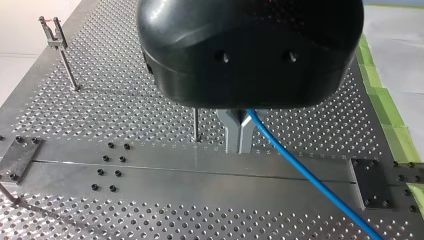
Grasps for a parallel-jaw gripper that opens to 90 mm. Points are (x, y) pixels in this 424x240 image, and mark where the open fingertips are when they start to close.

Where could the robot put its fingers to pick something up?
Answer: [[34, 34], [73, 33]]

